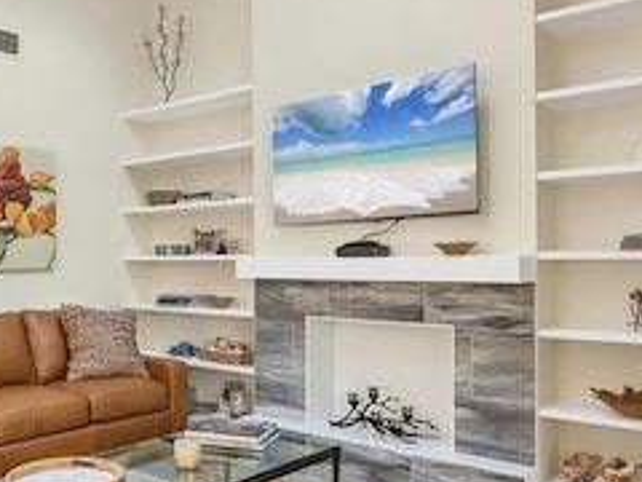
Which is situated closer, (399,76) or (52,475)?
(52,475)

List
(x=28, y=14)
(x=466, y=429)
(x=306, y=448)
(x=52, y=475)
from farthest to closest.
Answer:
1. (x=28, y=14)
2. (x=466, y=429)
3. (x=306, y=448)
4. (x=52, y=475)

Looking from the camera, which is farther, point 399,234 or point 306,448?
point 399,234

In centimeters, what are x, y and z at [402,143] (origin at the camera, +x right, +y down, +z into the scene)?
(39, -51, 402)

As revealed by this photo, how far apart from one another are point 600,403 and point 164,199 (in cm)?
314

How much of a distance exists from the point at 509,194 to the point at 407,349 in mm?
1036

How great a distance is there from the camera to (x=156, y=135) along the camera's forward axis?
18.2ft

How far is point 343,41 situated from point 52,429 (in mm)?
2717

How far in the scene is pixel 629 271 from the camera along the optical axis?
3.75m

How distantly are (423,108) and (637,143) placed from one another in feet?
3.23

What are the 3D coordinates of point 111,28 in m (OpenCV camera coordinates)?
(-1.58, -1.57, 5.25)

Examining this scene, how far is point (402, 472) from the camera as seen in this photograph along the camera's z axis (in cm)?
381

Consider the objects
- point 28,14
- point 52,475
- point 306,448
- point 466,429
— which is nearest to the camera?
point 52,475

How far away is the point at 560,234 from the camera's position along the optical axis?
3.95m

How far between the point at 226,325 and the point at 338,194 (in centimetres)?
155

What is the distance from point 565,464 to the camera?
3.78 metres

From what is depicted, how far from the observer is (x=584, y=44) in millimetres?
3941

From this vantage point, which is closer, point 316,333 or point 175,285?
point 316,333

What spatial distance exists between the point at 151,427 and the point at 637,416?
2529mm

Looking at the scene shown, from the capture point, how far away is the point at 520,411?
364 cm

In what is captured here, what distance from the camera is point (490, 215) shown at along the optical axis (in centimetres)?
388

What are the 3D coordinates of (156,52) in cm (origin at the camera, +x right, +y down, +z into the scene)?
(-130, -144, 552)

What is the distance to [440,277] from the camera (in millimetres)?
3770
